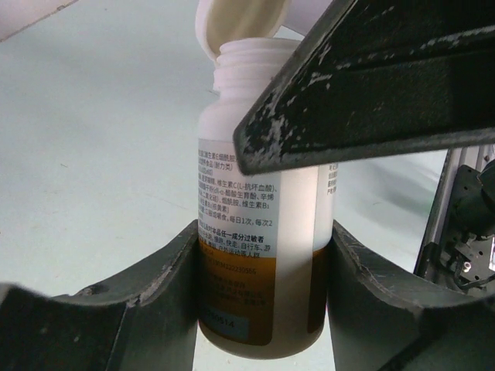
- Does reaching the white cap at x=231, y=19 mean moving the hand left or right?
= left
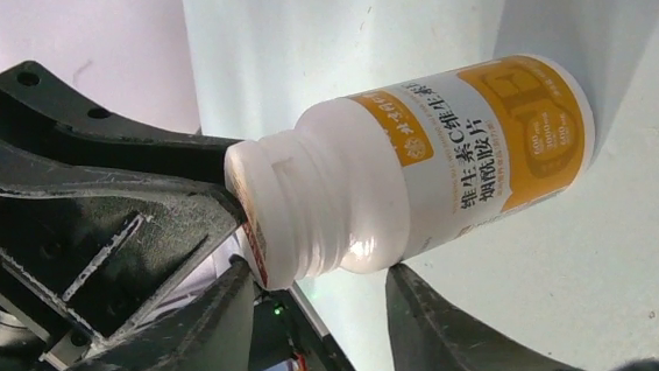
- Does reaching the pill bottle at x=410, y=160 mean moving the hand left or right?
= right
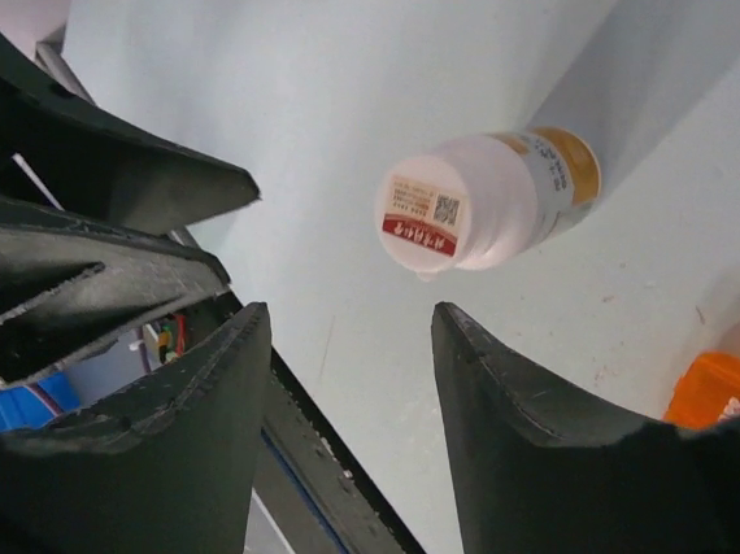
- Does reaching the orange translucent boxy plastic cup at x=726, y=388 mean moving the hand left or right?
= right
